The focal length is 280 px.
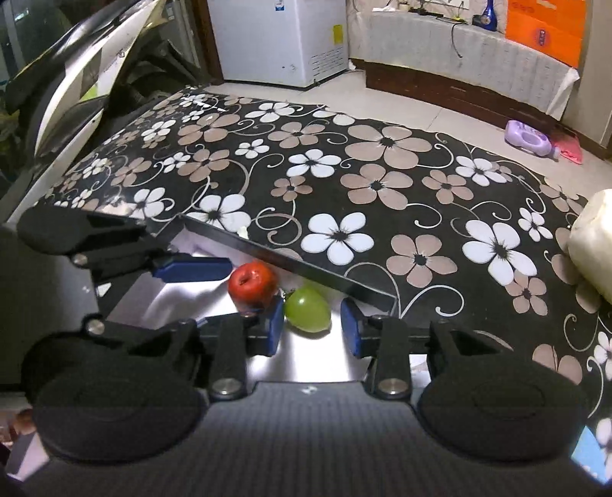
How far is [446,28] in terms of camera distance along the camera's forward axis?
102.3cm

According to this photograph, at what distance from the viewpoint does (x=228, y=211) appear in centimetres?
26.9

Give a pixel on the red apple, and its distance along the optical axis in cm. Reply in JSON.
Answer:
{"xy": [252, 285], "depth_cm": 17.3}

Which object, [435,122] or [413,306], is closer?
[413,306]

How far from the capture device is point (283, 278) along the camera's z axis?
18.6cm

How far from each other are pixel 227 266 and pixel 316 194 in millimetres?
124

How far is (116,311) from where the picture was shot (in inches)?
6.75

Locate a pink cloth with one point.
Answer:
(572, 149)

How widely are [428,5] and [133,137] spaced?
1861mm

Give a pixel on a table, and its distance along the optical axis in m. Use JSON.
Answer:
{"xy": [382, 183], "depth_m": 0.276}

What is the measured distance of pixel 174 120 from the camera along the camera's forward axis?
17.72 inches

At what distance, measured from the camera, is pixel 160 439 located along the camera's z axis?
0.037 metres

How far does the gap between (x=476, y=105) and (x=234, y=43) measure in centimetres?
161.7

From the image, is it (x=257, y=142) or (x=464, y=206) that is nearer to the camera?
(x=464, y=206)

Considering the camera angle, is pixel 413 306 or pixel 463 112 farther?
pixel 463 112

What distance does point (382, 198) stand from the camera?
26.2 cm

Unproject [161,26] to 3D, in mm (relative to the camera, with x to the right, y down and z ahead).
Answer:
(-621, -873, 826)

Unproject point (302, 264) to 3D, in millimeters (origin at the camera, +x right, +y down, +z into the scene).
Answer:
(-5, 18, 171)

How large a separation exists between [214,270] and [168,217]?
0.449 ft

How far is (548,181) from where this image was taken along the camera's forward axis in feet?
0.862

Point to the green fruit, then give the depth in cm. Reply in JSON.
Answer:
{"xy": [308, 309], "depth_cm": 16.9}

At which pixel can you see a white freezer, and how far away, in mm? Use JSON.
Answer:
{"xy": [279, 38], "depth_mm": 1423}

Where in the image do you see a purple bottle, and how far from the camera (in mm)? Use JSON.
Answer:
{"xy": [529, 138], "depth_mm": 1024}
